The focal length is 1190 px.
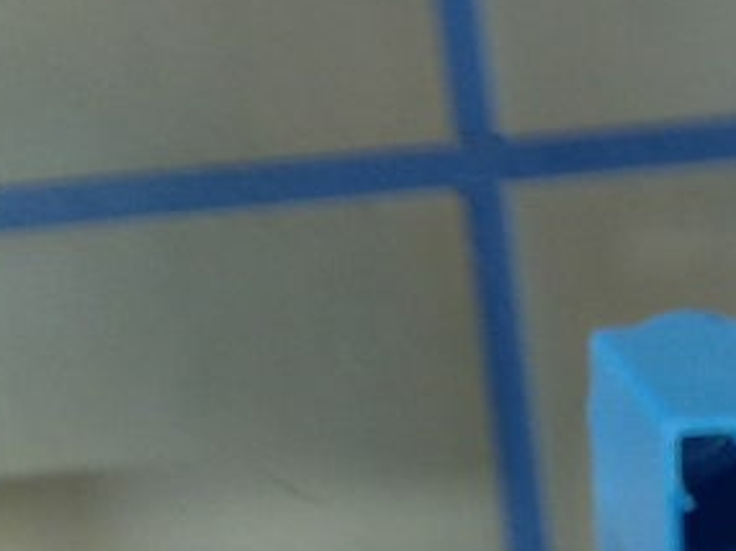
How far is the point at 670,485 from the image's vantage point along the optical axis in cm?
14.9

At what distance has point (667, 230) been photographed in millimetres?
269

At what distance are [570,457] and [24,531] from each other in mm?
130

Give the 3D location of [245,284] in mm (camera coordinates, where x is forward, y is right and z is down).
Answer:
(284, -28, 2)

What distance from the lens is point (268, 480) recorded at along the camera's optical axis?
0.951 feet

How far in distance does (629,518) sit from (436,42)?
14.3 cm

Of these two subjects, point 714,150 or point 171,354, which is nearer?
point 714,150

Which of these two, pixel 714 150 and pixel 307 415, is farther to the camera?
pixel 307 415

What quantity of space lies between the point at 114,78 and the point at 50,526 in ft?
0.350

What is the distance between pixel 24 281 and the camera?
291mm

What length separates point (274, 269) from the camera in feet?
0.927

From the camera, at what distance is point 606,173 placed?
10.63 inches

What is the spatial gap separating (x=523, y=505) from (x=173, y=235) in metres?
0.103

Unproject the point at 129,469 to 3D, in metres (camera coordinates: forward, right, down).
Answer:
(0.294, -0.055, 0.045)

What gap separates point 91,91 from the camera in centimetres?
28.7

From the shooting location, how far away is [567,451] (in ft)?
0.916

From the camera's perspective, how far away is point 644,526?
157 mm

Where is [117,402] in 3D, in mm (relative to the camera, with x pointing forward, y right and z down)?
(292, -58, 30)

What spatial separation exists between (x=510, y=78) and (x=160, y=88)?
0.266ft
